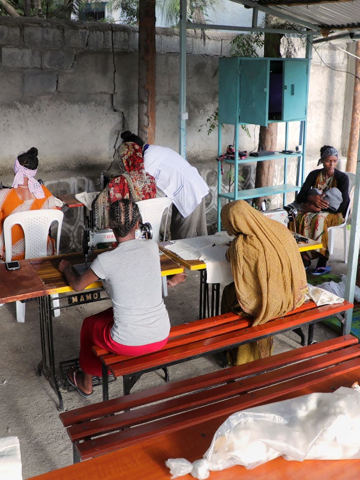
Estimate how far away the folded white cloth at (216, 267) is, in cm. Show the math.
Edge pixels: (217, 244), (223, 285)
Actual size ≈ 29.8 cm
Size in pixels = √((223 - 217)² + (285 - 244)²) = 41 px
Focal length ≈ 560 px
Distance = focal length · actual size / size in pixels = 560 · 29.8 / 41 = 407.0 cm
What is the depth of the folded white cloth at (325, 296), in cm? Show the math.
Edge pixels: (307, 286), (343, 302)
Actual size ≈ 28.3 cm
Size in pixels = √((343 - 307)² + (302 - 286)²) = 39 px
Distance = focal length · actual size / size in pixels = 560 · 28.3 / 39 = 406.4 cm
